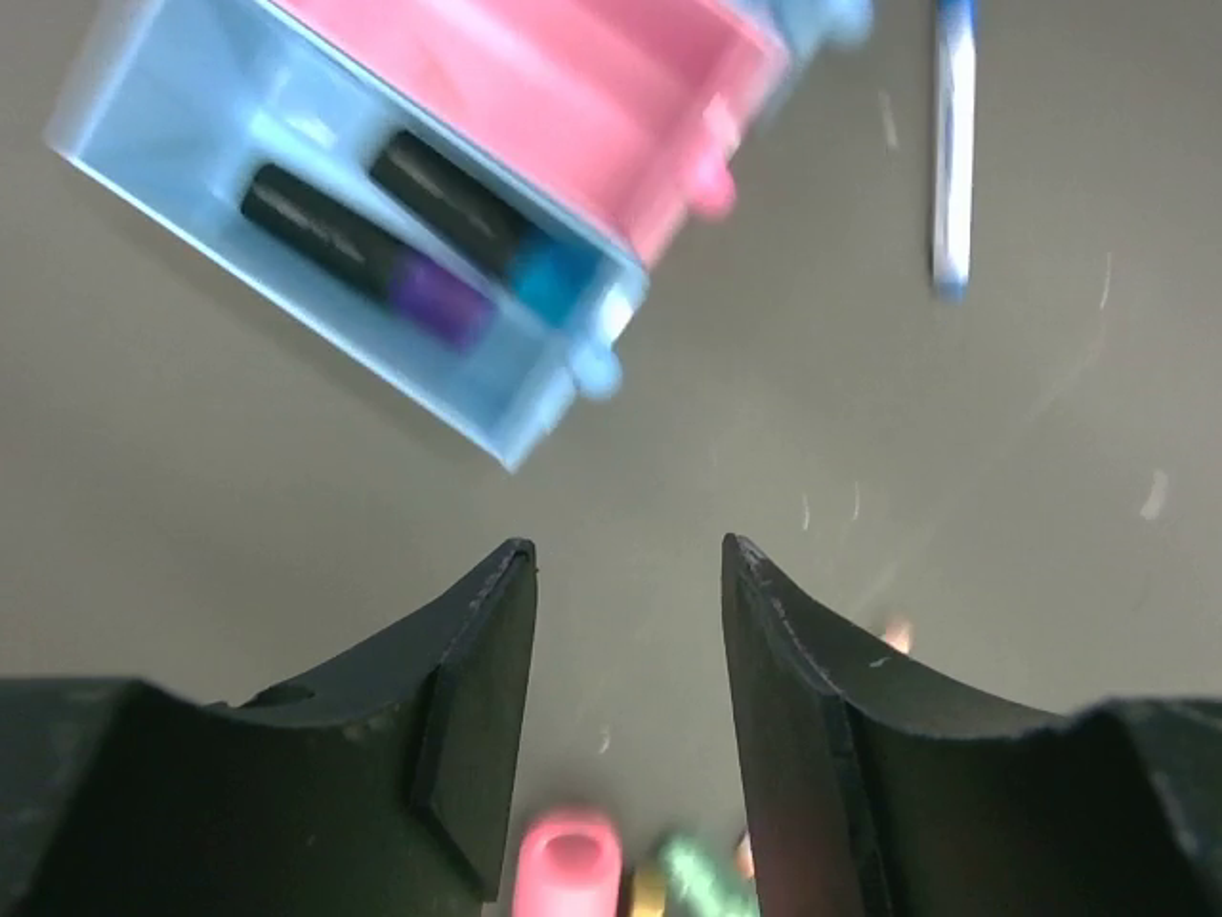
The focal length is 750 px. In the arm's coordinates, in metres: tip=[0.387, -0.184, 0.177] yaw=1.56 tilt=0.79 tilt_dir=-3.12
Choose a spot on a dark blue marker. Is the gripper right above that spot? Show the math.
Dark blue marker: at (468, 214)
Spot straight below the gripper: (644, 474)
Error right in the picture ≈ -0.063 m
Error up in the picture ≈ 0.099 m
Picture right, in the arm's axes = (cos(yaw), sin(yaw)) = (cos(1.56), sin(1.56)) = (0.011, 1.000)
Picture up, in the arm's axes = (-sin(yaw), cos(yaw)) = (-1.000, 0.011)
Move = error right * picture right + error up * picture up = -0.063 * (0.011, 1.000) + 0.099 * (-1.000, 0.011) = (-0.100, -0.062) m
New position = tip + move = (0.387, -0.184) + (-0.100, -0.062) = (0.287, -0.246) m
Length of the move = sqrt((-0.100)^2 + (-0.062)^2) = 0.118 m
Lined up (within 0.02 m)? 0.118 >= 0.02, so no
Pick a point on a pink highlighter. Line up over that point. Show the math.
Pink highlighter: at (568, 860)
Spot straight below the gripper: (644, 474)
Error right in the picture ≈ -0.031 m
Error up in the picture ≈ -0.154 m
Picture right, in the arm's axes = (cos(yaw), sin(yaw)) = (cos(1.56), sin(1.56)) = (0.011, 1.000)
Picture up, in the arm's axes = (-sin(yaw), cos(yaw)) = (-1.000, 0.011)
Move = error right * picture right + error up * picture up = -0.031 * (0.011, 1.000) + (-0.154) * (-1.000, 0.011) = (0.154, -0.033) m
New position = tip + move = (0.387, -0.184) + (0.154, -0.033) = (0.541, -0.217) m
Length of the move = sqrt(0.154^2 + (-0.033)^2) = 0.157 m
Lined up before the move (within 0.02 m)? 0.157 >= 0.02, so no
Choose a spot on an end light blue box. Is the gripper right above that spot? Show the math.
End light blue box: at (180, 180)
Spot straight below the gripper: (644, 474)
Error right in the picture ≈ -0.169 m
Error up in the picture ≈ 0.113 m
Picture right, in the arm's axes = (cos(yaw), sin(yaw)) = (cos(1.56), sin(1.56)) = (0.011, 1.000)
Picture up, in the arm's axes = (-sin(yaw), cos(yaw)) = (-1.000, 0.011)
Move = error right * picture right + error up * picture up = -0.169 * (0.011, 1.000) + 0.113 * (-1.000, 0.011) = (-0.115, -0.168) m
New position = tip + move = (0.387, -0.184) + (-0.115, -0.168) = (0.272, -0.352) m
Length of the move = sqrt((-0.115)^2 + (-0.168)^2) = 0.204 m
Lined up (within 0.02 m)? 0.204 >= 0.02, so no
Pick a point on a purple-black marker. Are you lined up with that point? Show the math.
Purple-black marker: at (354, 253)
Spot straight below the gripper: (644, 474)
Error right in the picture ≈ -0.108 m
Error up in the picture ≈ 0.087 m
Picture right, in the arm's axes = (cos(yaw), sin(yaw)) = (cos(1.56), sin(1.56)) = (0.011, 1.000)
Picture up, in the arm's axes = (-sin(yaw), cos(yaw)) = (-1.000, 0.011)
Move = error right * picture right + error up * picture up = -0.108 * (0.011, 1.000) + 0.087 * (-1.000, 0.011) = (-0.088, -0.107) m
New position = tip + move = (0.387, -0.184) + (-0.088, -0.107) = (0.299, -0.291) m
Length of the move = sqrt((-0.088)^2 + (-0.107)^2) = 0.139 m
Lined up (within 0.02 m)? 0.139 >= 0.02, so no
